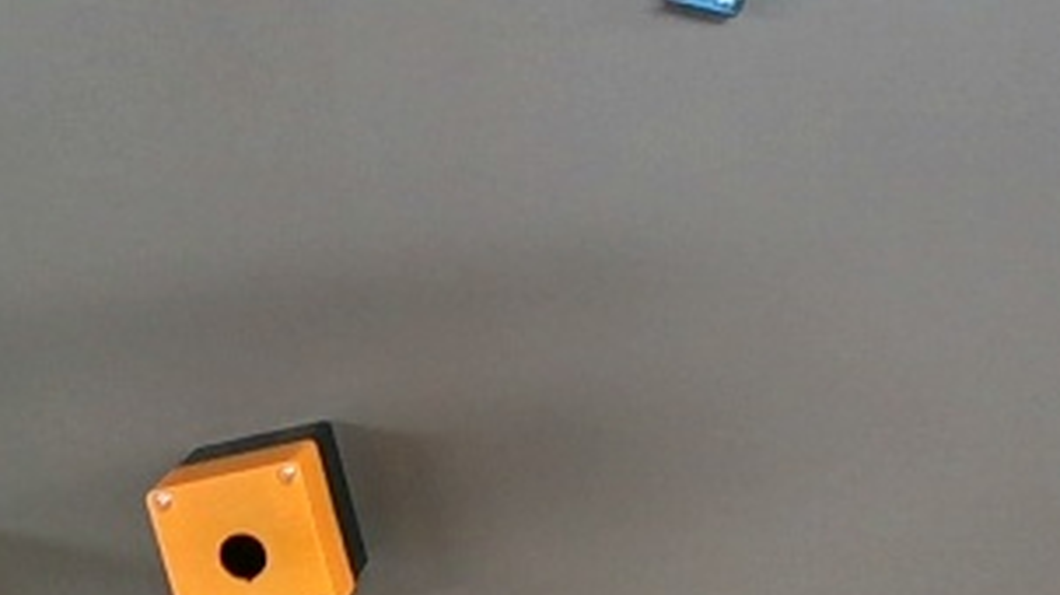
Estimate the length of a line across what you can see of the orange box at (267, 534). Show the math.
Real size ~ 8.7 cm
Edges: (161, 561), (351, 514)
Size in pixels = sqrt((351 - 161)**2 + (561 - 514)**2) = 196 px
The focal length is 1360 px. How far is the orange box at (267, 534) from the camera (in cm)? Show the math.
Distance = focal length * real size / size in pixels = 1360 * 8.7 / 196 = 60.4 cm
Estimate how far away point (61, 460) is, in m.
0.672
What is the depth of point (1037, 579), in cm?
68.4
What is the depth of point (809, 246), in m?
0.660
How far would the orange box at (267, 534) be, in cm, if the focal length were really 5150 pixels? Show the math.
Distance = focal length * real size / size in pixels = 5150 * 8.7 / 196 = 228.6 cm
